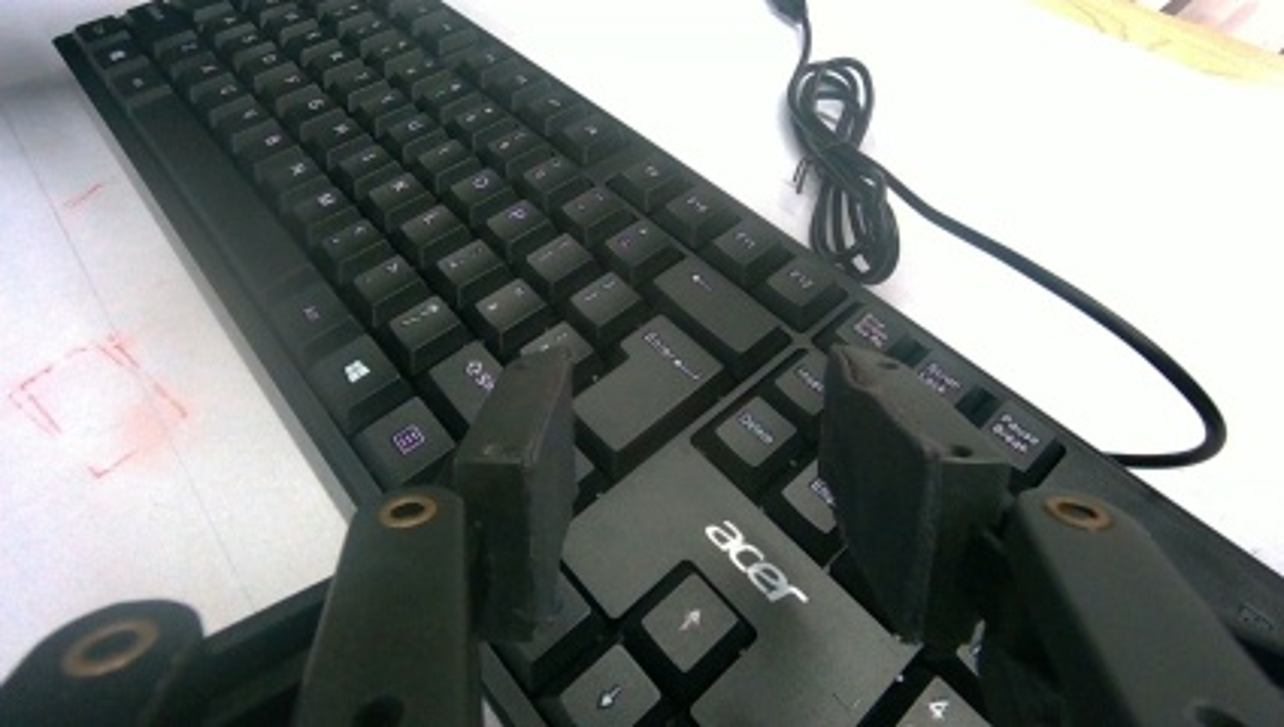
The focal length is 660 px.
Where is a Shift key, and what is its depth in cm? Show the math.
Location: (652, 395)
Opposite edges: (588, 450), (695, 343)
Apparent size = √((695 - 588)² + (450 - 343)²) = 151 px
Real size ≈ 3.6 cm
Depth = focal length × real size / apparent size = 660 × 3.6 / 151 = 15.7 cm
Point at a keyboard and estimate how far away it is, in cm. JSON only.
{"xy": [434, 222], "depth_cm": 18.1}
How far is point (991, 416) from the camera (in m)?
0.143
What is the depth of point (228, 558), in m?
0.145
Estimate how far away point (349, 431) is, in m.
0.146
